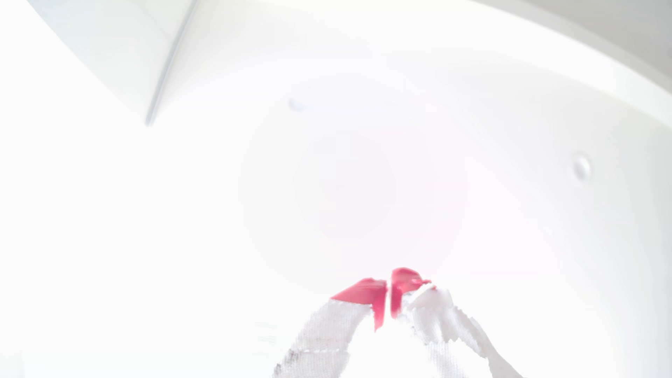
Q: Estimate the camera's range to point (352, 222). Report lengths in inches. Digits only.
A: 10.9
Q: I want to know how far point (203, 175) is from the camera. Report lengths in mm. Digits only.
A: 274
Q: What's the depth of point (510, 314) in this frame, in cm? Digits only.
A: 28.0
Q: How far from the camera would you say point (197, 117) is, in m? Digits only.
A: 0.276
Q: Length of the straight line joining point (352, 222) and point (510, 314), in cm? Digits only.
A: 13.1
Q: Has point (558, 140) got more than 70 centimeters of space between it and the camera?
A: No.
